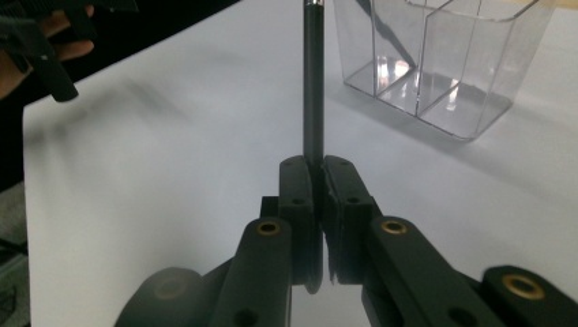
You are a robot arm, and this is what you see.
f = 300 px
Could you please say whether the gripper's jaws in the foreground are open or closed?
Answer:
Closed around a dark rod
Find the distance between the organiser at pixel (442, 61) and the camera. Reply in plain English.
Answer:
The scene depth at the organiser at pixel (442, 61) is 17.9 cm.
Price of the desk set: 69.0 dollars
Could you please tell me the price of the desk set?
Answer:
The desk set is priced at 69.0 dollars.
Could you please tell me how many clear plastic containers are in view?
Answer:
There is one clear plastic container in view.
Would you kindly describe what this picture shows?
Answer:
A black gripper holds a slim dark rod over a white surface, with a clear divided plastic container at the upper right and part of a hand by dark equipment at the upper left.
